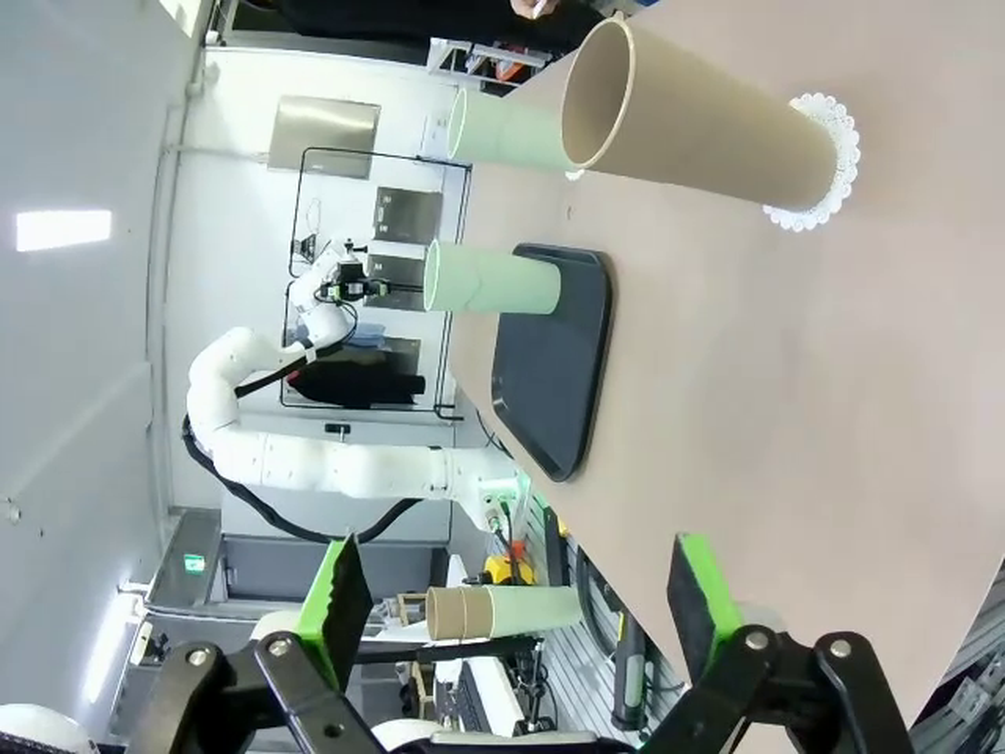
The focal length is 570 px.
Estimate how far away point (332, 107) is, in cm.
414.6
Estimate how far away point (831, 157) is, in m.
0.29
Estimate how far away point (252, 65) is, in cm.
385.5
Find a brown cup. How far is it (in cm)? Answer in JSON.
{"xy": [650, 113], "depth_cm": 24.1}
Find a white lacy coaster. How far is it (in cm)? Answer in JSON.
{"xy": [822, 109], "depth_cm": 30.0}
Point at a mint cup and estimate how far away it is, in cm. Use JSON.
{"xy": [468, 278], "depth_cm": 64.4}
